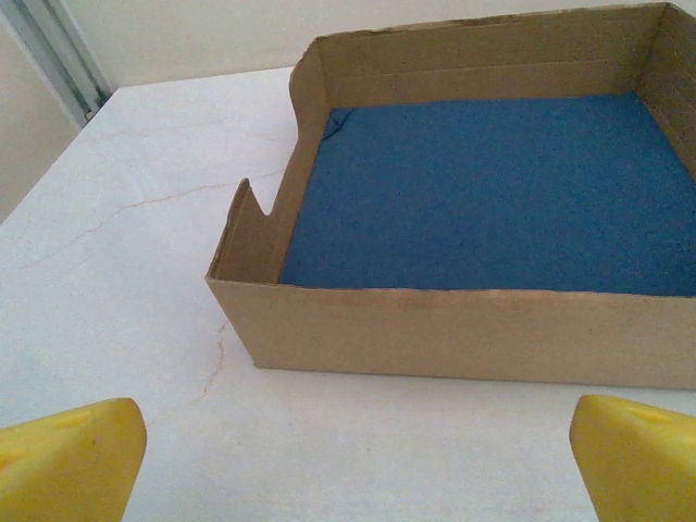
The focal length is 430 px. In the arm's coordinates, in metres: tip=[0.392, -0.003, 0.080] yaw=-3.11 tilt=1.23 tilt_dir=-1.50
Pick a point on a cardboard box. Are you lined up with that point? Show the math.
Cardboard box: at (457, 326)
Spot straight below the gripper: (378, 505)
Error right in the image ≈ 0.030 m
Error up in the image ≈ 0.039 m
Image right, in the arm's axes = (cos(yaw), sin(yaw)) = (cos(-3.11), sin(-3.11)) = (-1.000, -0.032)
Image up, in the arm's axes = (-sin(yaw), cos(yaw)) = (0.032, -1.000)
Move = error right · image right + error up · image up = 0.030 · (-1.000, -0.032) + 0.039 · (0.032, -1.000) = (-0.029, -0.040) m
New position = tip + move = (0.392, -0.003) + (-0.029, -0.040) = (0.363, -0.043) m
Distance to move = √((-0.029)² + (-0.040)²) = 0.049 m
Lined up (within 0.02 m)? 0.049 ≥ 0.02, so no
